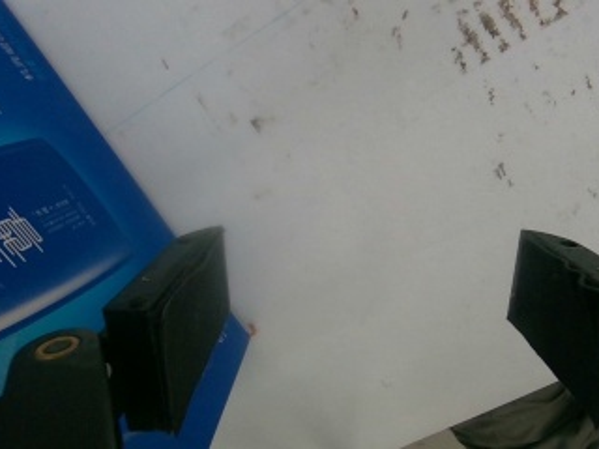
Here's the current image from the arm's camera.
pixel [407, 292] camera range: 261 millimetres
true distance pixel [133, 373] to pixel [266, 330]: 211 millimetres
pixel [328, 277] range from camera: 261 millimetres
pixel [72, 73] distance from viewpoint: 231 millimetres
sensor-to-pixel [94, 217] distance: 199 millimetres
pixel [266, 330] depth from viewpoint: 277 millimetres
